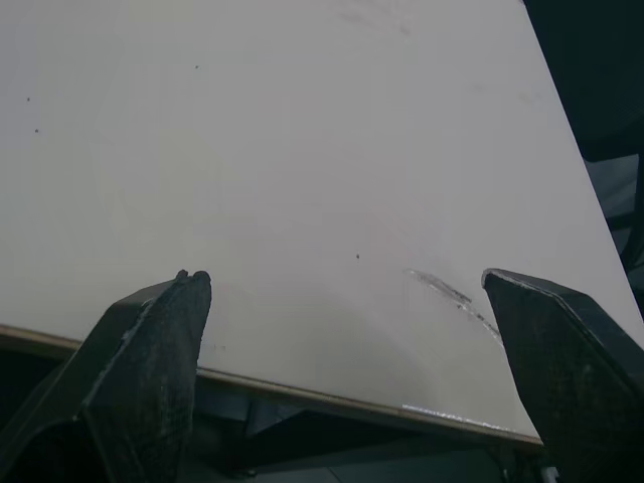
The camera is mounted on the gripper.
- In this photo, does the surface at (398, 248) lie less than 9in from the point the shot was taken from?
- yep
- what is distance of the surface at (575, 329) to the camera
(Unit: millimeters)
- about 67mm
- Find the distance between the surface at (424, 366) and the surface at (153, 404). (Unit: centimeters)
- about 7.9cm
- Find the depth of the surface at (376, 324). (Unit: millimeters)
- about 123mm
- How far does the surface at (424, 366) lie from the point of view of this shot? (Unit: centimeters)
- about 11.9cm
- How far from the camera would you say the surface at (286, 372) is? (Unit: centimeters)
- about 10.6cm
